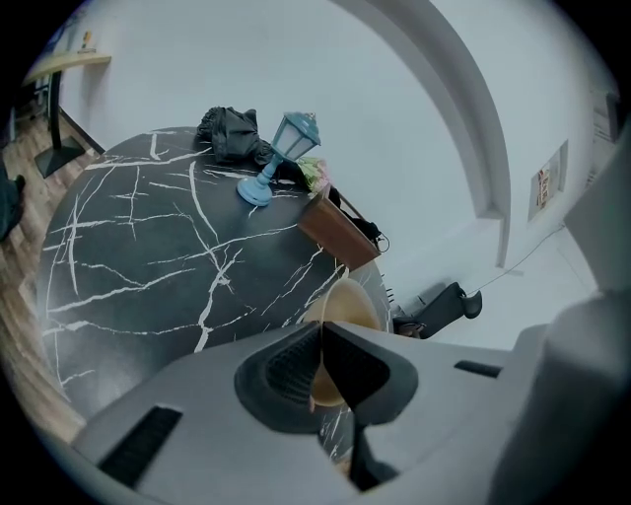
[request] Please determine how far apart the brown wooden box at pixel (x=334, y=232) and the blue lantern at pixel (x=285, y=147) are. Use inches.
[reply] 7.8 inches
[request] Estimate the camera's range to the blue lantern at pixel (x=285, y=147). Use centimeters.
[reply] 20.6 centimeters
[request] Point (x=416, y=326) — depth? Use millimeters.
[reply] 936 millimeters
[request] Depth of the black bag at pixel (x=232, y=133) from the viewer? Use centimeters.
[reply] 23.8 centimeters
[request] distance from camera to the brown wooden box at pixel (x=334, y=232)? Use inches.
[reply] 13.0 inches
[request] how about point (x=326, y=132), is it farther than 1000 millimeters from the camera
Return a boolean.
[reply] false
